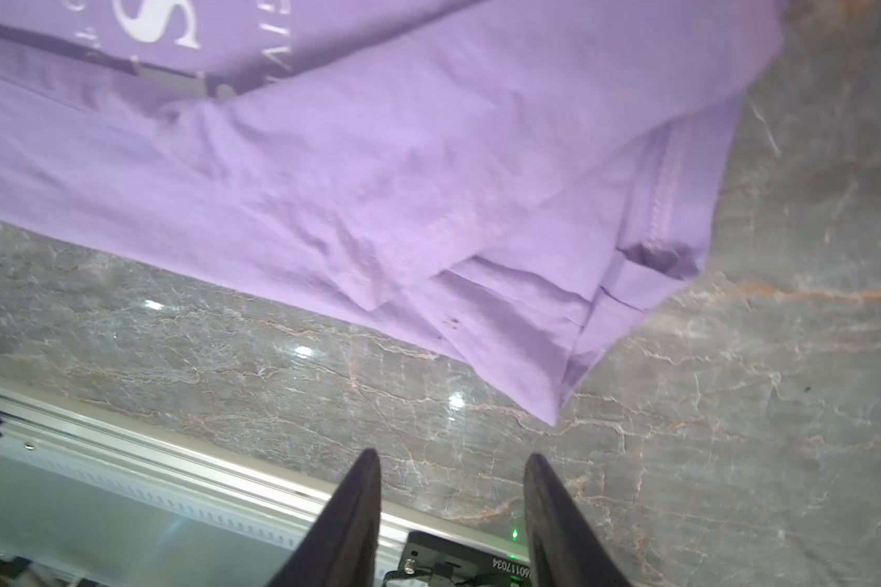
Operator: how far left-right is the lavender cloth near x=427, y=155 relative to the hand
Robot: Left: 0.9 cm
Operator: From the camera, how far is the lavender cloth near x=427, y=155?
Robot: Around 14.1 cm
Operator: How far above or below the gripper's pointing line is the lavender cloth near x=427, y=155 in the wrist camera image?
Robot: Up: 6.5 cm
